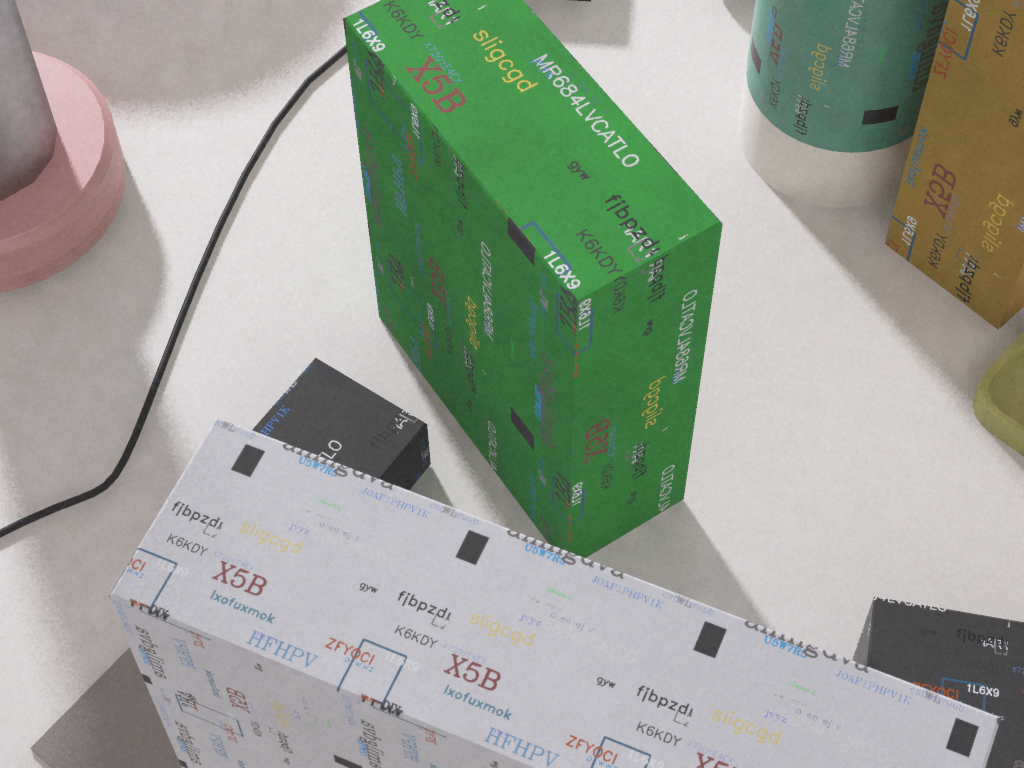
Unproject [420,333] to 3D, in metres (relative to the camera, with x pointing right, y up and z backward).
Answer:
(-0.038, 0.021, -0.795)

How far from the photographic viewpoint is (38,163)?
837mm

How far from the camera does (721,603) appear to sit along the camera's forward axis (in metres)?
0.767

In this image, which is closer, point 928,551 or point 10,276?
point 928,551

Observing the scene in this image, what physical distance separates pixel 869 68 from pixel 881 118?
0.115 ft

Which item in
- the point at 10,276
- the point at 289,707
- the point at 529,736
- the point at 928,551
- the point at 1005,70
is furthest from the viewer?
the point at 10,276

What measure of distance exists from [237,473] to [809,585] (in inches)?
14.89

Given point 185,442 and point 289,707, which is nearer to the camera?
point 289,707

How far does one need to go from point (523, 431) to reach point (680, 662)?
319 millimetres

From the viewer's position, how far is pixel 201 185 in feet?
2.892

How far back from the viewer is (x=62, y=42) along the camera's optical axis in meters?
0.929

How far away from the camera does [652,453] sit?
2.420 feet

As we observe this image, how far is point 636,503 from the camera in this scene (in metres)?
0.766

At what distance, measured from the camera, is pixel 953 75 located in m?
0.752

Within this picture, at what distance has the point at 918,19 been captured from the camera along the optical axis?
2.525 ft

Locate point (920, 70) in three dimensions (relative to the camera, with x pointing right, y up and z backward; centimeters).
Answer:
(17.1, 13.1, -80.1)

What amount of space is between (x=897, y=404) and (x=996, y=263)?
7.2 centimetres

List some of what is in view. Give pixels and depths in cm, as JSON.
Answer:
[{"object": "box", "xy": [533, 259], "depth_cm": 62.9}]
